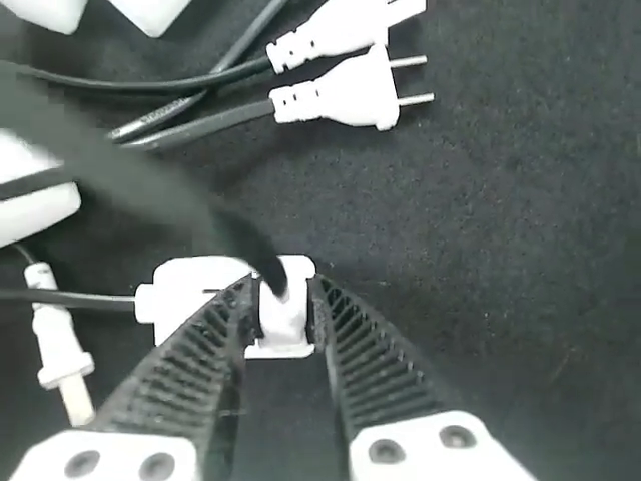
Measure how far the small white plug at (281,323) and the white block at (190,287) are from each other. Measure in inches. ~1.2 inches
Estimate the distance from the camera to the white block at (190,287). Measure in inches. ~5.4 inches
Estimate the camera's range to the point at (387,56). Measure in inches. ~5.8 inches
